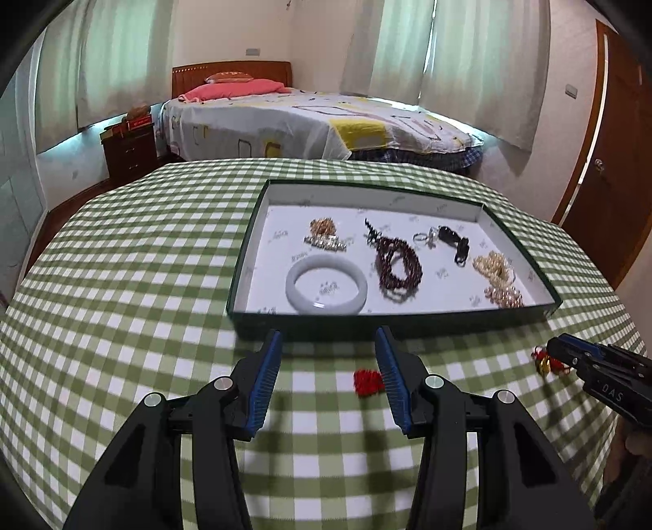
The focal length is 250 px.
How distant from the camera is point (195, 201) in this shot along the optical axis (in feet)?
1.038

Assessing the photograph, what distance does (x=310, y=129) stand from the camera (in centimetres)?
57.1

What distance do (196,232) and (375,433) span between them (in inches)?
10.70

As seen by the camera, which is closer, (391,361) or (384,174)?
(391,361)

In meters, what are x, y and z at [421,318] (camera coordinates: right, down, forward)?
(0.064, 0.032, 0.164)

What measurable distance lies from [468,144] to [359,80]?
1138 mm

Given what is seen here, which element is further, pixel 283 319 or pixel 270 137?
pixel 270 137

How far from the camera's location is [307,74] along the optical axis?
6.816ft

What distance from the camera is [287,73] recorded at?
2.155m

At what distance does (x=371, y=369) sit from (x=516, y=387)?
0.136m

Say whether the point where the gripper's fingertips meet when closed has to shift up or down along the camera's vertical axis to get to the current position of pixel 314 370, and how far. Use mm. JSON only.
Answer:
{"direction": "down", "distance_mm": 32}

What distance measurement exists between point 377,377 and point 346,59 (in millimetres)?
2589

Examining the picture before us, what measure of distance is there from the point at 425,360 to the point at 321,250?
0.148m

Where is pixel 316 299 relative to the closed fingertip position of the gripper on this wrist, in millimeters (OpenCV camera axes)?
(-10, -13, 77)

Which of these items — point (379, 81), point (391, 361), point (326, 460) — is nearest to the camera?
point (391, 361)

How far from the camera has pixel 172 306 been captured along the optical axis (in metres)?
0.184

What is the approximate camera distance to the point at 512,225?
1.269 feet

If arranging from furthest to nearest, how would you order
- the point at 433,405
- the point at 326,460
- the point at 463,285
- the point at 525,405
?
the point at 463,285
the point at 525,405
the point at 326,460
the point at 433,405

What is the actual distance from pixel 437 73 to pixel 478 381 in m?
1.971

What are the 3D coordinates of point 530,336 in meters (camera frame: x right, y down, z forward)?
(0.214, 0.067, 0.196)

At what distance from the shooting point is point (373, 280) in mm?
232

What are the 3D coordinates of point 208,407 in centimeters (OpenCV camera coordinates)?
(-3.7, 4.2, 6.2)

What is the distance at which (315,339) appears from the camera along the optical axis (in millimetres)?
175

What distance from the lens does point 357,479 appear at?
109 millimetres

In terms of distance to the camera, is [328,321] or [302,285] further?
[302,285]

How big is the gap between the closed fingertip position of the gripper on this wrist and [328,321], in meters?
0.026

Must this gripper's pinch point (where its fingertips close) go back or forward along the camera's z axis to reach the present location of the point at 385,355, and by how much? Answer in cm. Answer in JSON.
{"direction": "back", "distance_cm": 3.0}
